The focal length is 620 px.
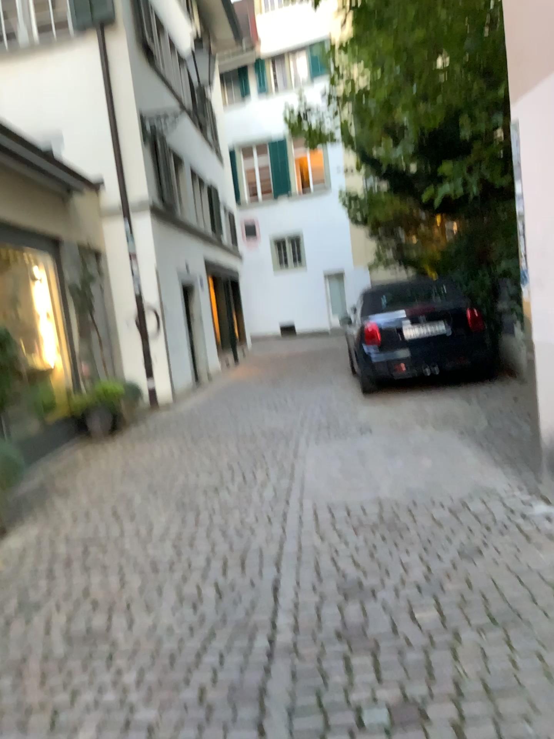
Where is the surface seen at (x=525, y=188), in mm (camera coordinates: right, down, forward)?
(1305, -909, 3229)

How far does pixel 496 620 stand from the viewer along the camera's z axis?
90.7 inches

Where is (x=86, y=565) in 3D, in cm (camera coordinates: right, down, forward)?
(-100, 108, 326)

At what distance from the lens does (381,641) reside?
2281 mm

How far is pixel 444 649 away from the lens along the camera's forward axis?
7.10 feet

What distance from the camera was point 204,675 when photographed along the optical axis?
2193 millimetres

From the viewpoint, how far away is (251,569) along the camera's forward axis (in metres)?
3.05

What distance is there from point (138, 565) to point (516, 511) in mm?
2022

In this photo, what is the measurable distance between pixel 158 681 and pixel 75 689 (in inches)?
11.6

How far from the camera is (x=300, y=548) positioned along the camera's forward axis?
10.6ft

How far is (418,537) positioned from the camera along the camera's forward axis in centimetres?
316

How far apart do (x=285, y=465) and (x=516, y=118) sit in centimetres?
291

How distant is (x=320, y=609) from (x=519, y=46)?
2.85 meters

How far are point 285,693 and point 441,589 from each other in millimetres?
866

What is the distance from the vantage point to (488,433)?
196 inches

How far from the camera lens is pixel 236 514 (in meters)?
3.87

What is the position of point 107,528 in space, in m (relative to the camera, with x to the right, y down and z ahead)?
(-1.04, 1.02, 3.79)
